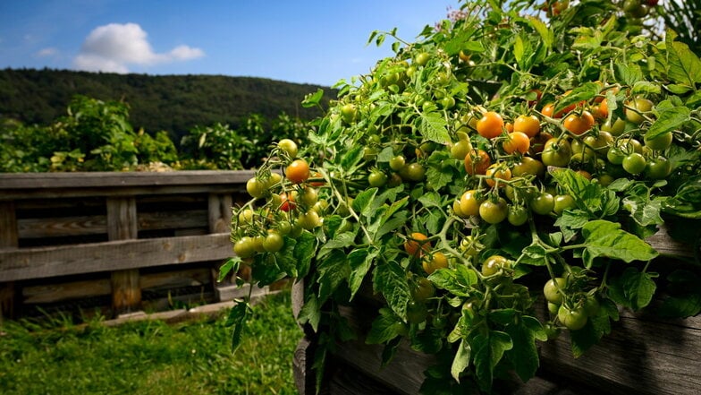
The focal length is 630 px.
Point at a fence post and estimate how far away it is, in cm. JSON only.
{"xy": [123, 232], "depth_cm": 356.7}
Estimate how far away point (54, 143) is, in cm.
407.8
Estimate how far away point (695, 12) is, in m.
1.971
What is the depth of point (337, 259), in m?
1.450
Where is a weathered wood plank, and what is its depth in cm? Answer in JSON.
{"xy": [101, 224], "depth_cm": 354.0}
